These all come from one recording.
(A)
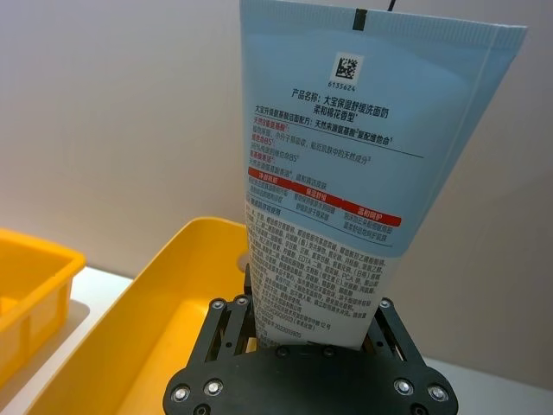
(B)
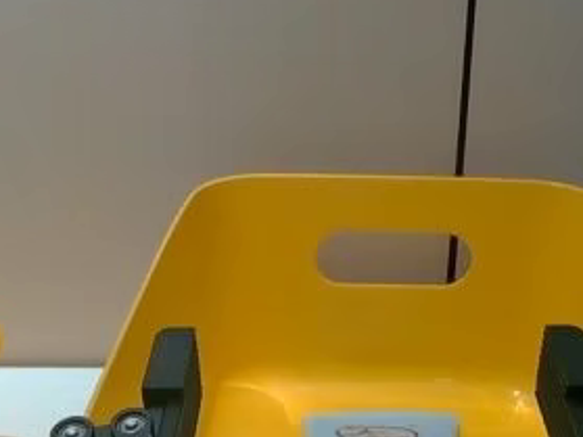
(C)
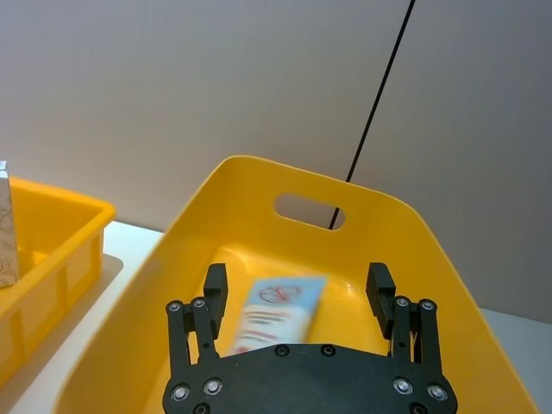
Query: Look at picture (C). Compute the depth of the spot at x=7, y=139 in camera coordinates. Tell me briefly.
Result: 37.3 centimetres, roughly.
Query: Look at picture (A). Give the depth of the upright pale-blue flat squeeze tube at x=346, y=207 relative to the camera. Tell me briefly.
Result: 10.2 centimetres.
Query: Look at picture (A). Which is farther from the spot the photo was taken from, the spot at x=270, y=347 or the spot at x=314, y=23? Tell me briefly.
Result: Probably the spot at x=270, y=347.
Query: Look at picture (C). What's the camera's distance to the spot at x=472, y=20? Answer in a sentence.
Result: Its depth is about 30.2 centimetres.
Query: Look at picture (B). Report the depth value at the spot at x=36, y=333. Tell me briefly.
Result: Looks like 46.3 centimetres.
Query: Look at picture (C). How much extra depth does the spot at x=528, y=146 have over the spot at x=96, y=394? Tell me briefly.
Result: Just about 20.4 centimetres.
